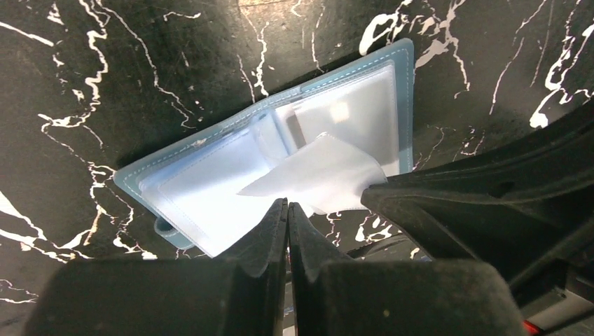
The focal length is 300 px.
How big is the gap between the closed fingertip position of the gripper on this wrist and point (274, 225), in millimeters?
42

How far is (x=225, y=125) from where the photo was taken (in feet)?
0.492

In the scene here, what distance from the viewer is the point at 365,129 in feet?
0.587

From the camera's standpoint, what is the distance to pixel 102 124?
13.1cm

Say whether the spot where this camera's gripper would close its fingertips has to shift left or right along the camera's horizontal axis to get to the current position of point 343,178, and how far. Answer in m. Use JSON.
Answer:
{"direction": "right", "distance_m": 0.030}

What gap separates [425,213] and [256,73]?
4.17 inches

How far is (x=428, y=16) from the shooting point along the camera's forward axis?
0.143 meters

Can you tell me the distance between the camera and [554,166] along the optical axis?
3.86 inches

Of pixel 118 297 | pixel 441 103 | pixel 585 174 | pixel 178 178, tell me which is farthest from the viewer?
pixel 441 103

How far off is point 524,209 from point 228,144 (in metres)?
0.131

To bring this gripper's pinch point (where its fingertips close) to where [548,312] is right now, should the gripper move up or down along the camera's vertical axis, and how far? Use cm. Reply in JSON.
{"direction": "down", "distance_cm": 3.4}

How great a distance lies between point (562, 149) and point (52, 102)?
0.188m

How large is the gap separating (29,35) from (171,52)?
45 mm

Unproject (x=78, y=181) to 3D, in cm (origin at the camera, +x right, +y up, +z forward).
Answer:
(-10.5, -0.5, 14.7)

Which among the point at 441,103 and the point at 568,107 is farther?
the point at 568,107

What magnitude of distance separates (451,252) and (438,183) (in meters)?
0.036

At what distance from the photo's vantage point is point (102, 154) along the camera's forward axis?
141 millimetres

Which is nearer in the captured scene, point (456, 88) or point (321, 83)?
point (321, 83)

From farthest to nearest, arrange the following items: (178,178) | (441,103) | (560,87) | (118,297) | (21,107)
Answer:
(560,87) → (441,103) → (178,178) → (21,107) → (118,297)

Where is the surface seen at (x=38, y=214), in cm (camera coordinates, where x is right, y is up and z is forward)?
(-13.0, -2.2, 15.3)

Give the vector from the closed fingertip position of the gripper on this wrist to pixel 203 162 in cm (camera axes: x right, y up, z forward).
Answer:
(-4.4, 2.2, 1.1)

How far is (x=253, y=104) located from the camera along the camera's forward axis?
5.79 inches

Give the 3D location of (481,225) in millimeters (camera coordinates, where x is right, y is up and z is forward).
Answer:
(83, -24, 131)

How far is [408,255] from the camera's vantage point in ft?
1.158

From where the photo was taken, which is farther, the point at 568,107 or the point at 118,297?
the point at 568,107

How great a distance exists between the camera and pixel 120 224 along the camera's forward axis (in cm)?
17.6

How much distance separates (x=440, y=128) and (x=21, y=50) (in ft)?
0.722
